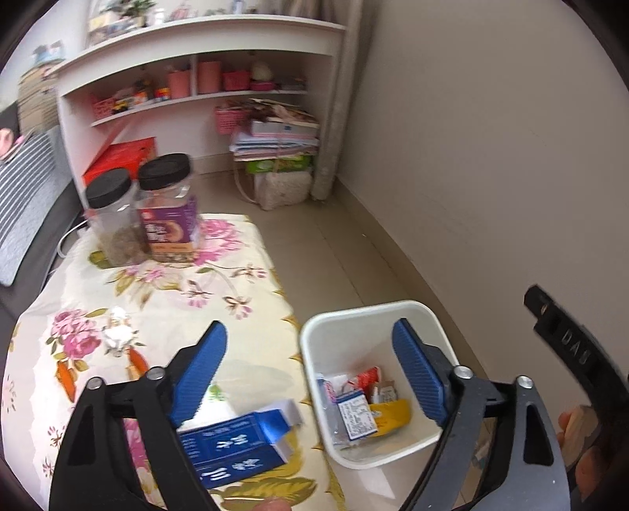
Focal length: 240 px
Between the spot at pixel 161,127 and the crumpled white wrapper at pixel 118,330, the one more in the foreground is the crumpled white wrapper at pixel 118,330.
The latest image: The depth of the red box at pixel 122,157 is 0.678 m.
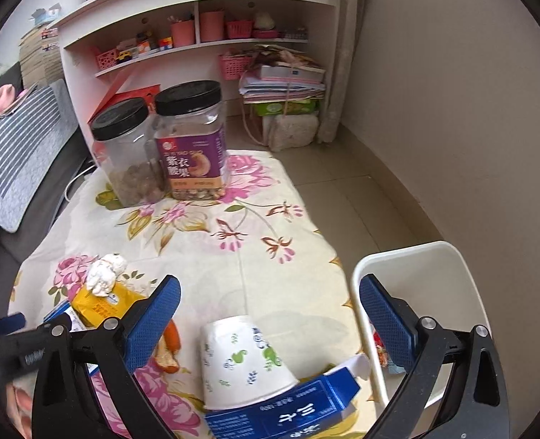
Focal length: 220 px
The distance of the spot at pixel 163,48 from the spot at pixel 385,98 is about 0.929 m.
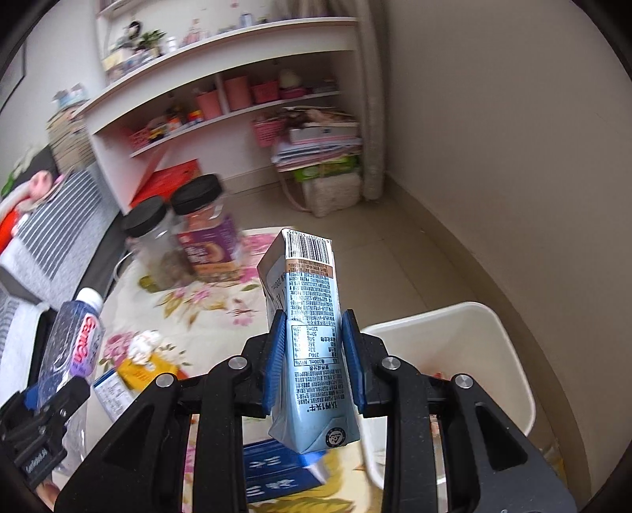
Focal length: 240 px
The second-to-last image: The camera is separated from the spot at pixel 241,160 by 0.404 m.
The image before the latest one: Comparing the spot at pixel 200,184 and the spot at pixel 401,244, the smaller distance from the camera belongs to the spot at pixel 200,184.
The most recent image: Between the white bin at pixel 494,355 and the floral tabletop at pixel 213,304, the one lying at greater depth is the floral tabletop.
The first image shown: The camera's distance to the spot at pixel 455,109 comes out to 0.431 m.
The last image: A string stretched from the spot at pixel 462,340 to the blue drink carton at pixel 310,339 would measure 0.357 m.
